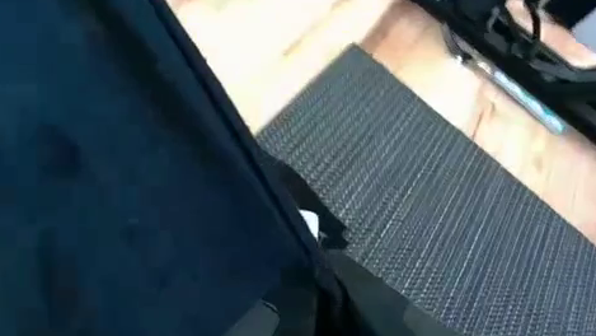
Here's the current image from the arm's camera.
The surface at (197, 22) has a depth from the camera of 0.358 metres.
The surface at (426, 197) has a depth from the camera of 0.362 metres.
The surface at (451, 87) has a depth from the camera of 0.449 metres.
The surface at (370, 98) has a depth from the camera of 0.394 metres.
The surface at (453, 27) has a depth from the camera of 0.493 metres.
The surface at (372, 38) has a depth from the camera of 0.436 metres.
